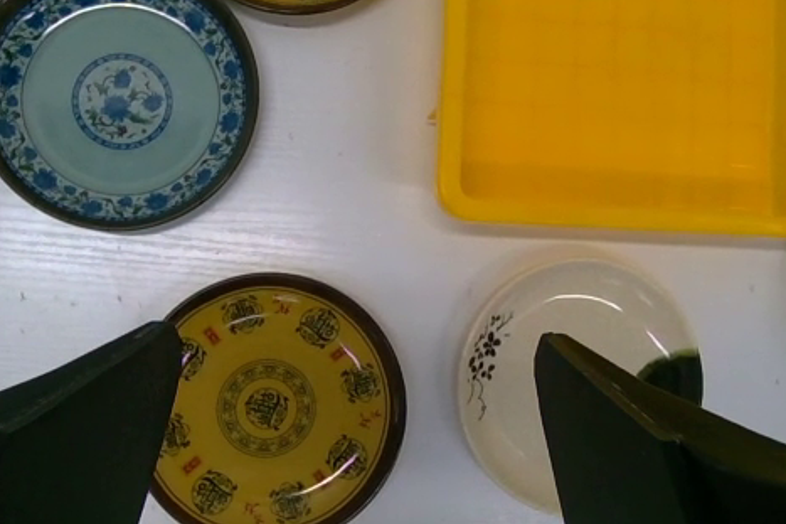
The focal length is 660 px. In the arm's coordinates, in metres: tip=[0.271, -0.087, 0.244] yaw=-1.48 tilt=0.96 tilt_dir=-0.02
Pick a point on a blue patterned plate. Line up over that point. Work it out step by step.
Blue patterned plate: at (115, 90)
Spot straight below the gripper: (305, 322)
Offset right in the picture ≈ -0.109 m
Offset up in the picture ≈ 0.128 m
Picture right, in the arm's axes = (cos(yaw), sin(yaw)) = (cos(-1.48), sin(-1.48)) = (0.091, -0.996)
Picture up, in the arm's axes = (-sin(yaw), cos(yaw)) = (0.996, 0.091)
Move = offset right × picture right + offset up × picture up = -0.109 × (0.091, -0.996) + 0.128 × (0.996, 0.091) = (0.118, 0.120) m
Target = tip + move = (0.271, -0.087) + (0.118, 0.120) = (0.389, 0.033) m
Length of the move = √(0.118² + 0.120²) = 0.168 m
Already lined up (within 0.02 m)? 0.168 ≥ 0.02, so no
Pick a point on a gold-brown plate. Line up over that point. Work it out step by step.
Gold-brown plate: at (276, 410)
Spot straight below the gripper: (305, 322)
Offset right in the picture ≈ -0.016 m
Offset up in the picture ≈ -0.050 m
Picture right, in the arm's axes = (cos(yaw), sin(yaw)) = (cos(-1.48), sin(-1.48)) = (0.091, -0.996)
Picture up, in the arm's axes = (-sin(yaw), cos(yaw)) = (0.996, 0.091)
Move = offset right × picture right + offset up × picture up = -0.016 × (0.091, -0.996) + (-0.050) × (0.996, 0.091) = (-0.051, 0.011) m
Target = tip + move = (0.271, -0.087) + (-0.051, 0.011) = (0.220, -0.076) m
Length of the move = √((-0.051)² + 0.011²) = 0.052 m
Already lined up (within 0.02 m)? 0.052 ≥ 0.02, so no
